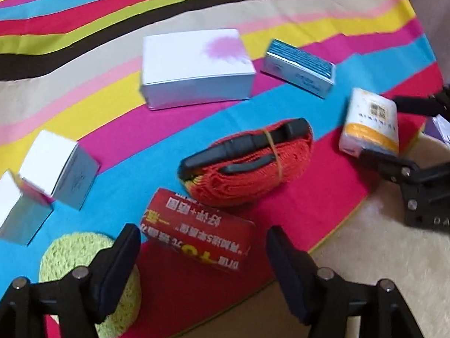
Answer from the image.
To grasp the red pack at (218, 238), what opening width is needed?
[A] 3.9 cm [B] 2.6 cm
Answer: [B]
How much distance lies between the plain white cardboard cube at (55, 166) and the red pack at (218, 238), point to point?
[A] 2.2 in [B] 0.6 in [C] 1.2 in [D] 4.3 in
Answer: [D]
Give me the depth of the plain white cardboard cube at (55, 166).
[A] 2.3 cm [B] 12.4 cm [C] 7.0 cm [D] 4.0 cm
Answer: [B]
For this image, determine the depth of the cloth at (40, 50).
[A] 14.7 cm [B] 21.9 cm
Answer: [B]
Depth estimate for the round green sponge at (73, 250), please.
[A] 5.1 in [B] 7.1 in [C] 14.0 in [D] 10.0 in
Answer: [A]
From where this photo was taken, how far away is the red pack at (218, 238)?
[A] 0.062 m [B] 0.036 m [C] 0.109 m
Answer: [C]
